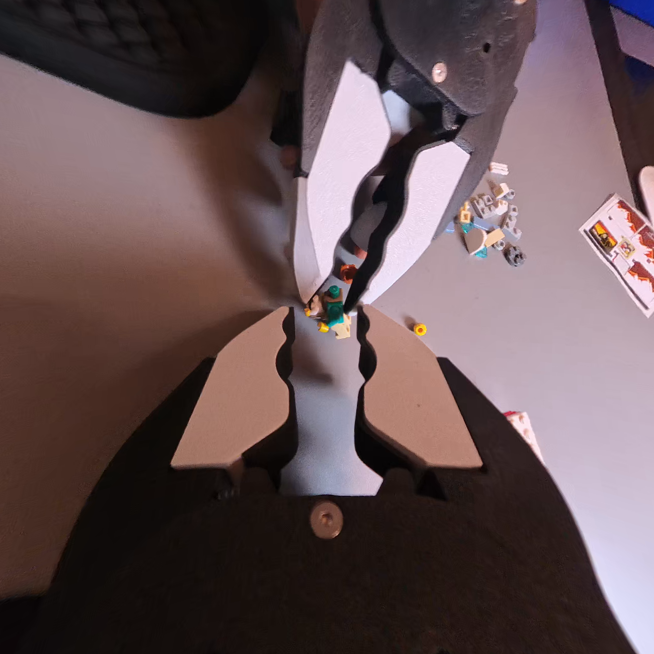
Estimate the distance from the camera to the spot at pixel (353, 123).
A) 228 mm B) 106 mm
B)
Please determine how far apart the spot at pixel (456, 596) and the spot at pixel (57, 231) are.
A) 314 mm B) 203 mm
B)
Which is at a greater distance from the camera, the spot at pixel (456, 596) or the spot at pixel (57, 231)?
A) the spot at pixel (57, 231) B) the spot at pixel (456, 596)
A)
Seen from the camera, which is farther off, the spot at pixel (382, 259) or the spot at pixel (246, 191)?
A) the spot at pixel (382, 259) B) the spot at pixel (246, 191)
B)
